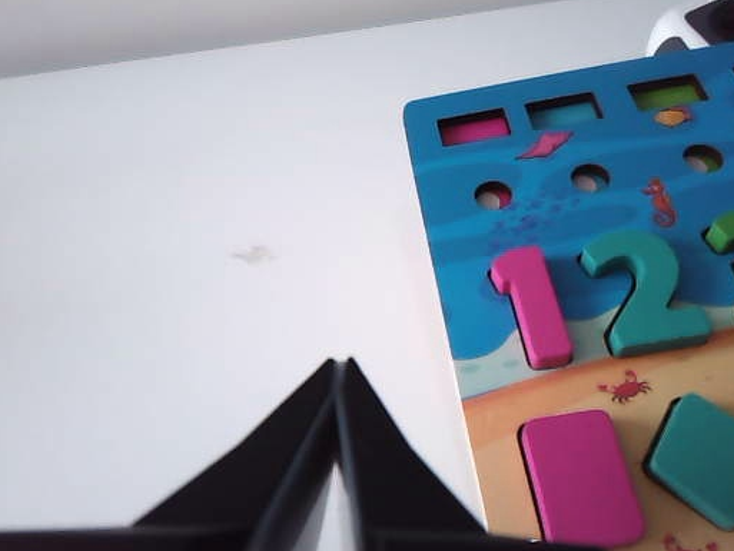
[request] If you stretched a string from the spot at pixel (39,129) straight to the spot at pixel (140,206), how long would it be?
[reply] The Euclidean distance from the spot at pixel (39,129) to the spot at pixel (140,206) measures 147 mm.
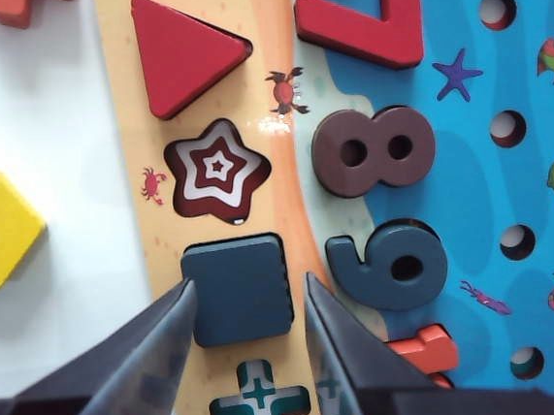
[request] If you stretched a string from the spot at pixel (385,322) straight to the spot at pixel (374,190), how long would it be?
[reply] The Euclidean distance from the spot at pixel (385,322) to the spot at pixel (374,190) measures 46 mm.
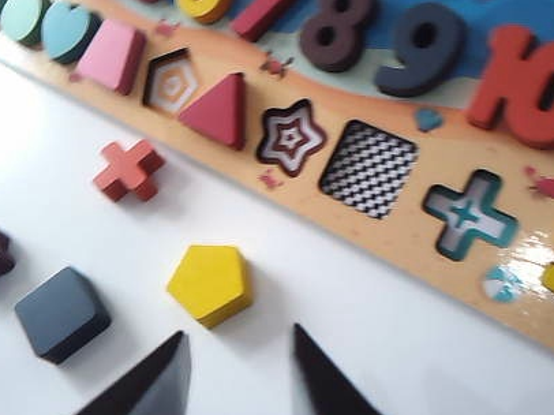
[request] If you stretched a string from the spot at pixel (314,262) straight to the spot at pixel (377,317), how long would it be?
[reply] The Euclidean distance from the spot at pixel (314,262) to the spot at pixel (377,317) measures 35 mm.
